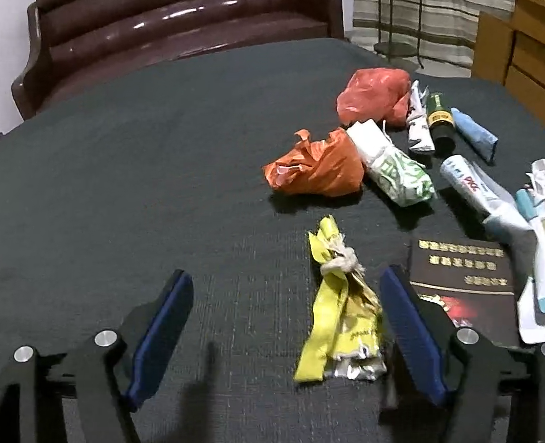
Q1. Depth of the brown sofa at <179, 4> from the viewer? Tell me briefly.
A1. Somewhere near 1555 mm.

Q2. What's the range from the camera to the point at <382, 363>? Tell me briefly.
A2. I'd estimate 120 mm.

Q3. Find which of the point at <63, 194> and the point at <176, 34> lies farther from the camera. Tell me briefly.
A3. The point at <176, 34> is farther.

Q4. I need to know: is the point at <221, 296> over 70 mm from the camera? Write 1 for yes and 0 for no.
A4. 1

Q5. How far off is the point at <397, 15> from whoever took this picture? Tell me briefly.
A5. The depth is 1571 mm.

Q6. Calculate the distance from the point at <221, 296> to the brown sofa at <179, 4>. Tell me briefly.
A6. Estimated: 2039 mm.

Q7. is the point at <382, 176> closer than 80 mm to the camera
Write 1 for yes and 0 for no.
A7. 0

